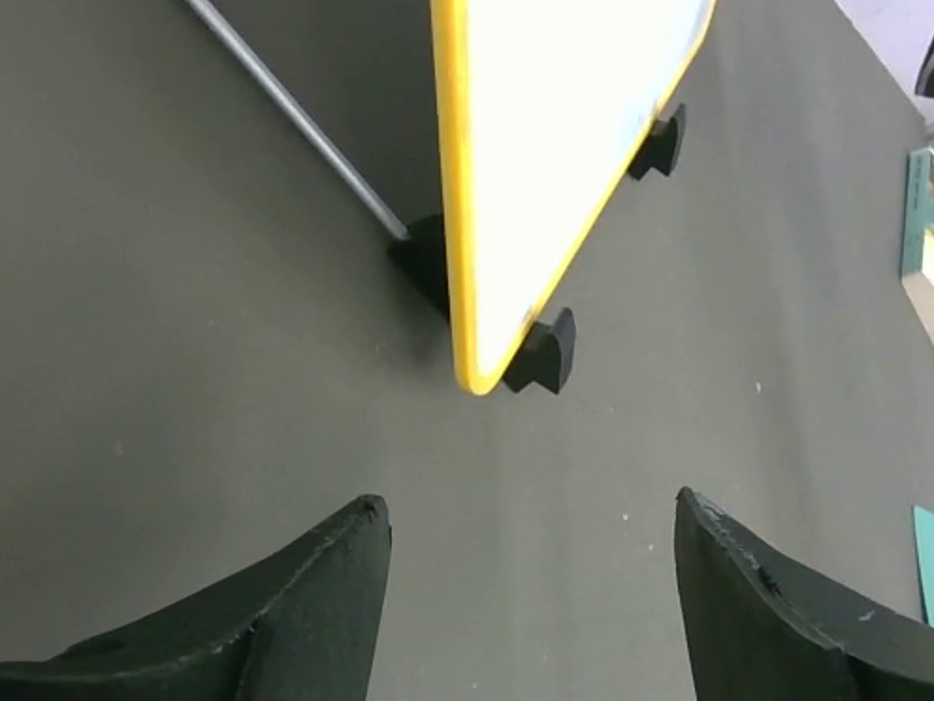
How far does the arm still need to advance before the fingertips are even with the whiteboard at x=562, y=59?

11.7 centimeters

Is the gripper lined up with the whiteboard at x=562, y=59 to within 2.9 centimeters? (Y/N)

N

